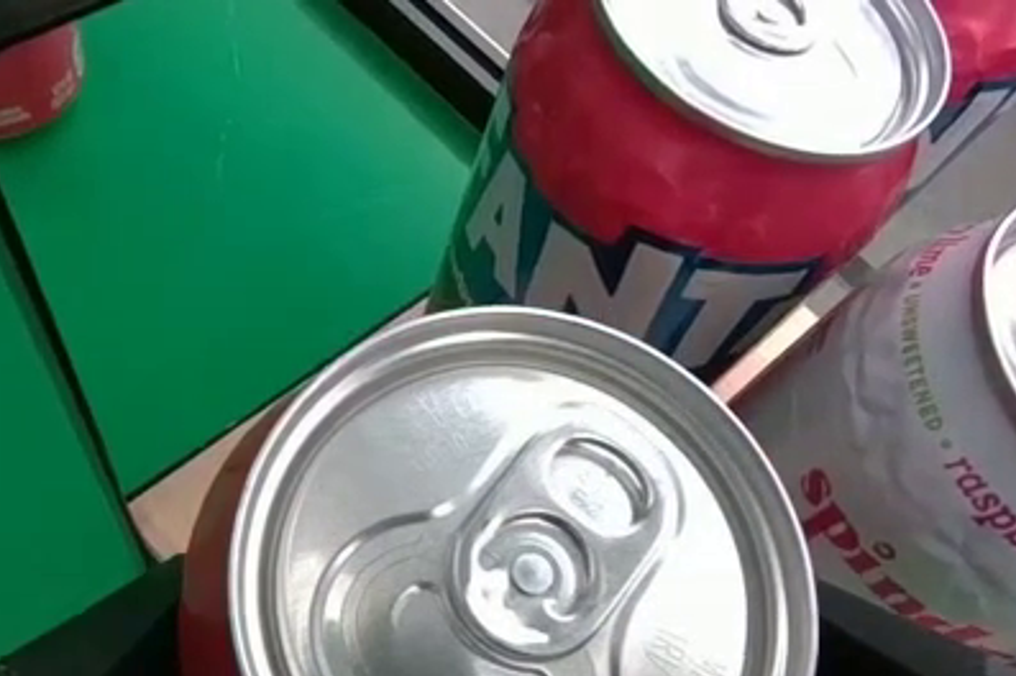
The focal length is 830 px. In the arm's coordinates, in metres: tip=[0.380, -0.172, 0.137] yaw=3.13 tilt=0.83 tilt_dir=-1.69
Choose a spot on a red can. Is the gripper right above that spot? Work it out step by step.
Red can: at (515, 603)
Going straight down, the gripper lands at: (486, 595)
Offset right in the image ≈ -0.005 m, ignoring height (the point only appears right of the landing spot because of the viewpoint)
Offset up in the image ≈ -0.012 m
Image right, in the arm's axes = (cos(yaw), sin(yaw)) = (cos(3.13), sin(3.13)) = (-1.000, 0.012)
Image up, in the arm's axes = (-sin(yaw), cos(yaw)) = (-0.012, -1.000)
Move = offset right × image right + offset up × image up = -0.005 × (-1.000, 0.012) + (-0.012) × (-0.012, -1.000) = (0.005, 0.012) m
Target = tip + move = (0.380, -0.172) + (0.005, 0.012) = (0.385, -0.160) m
Distance to move = √(0.005² + 0.012²) = 0.013 m
Lined up (within 0.02 m)? 0.013 < 0.02, so yes
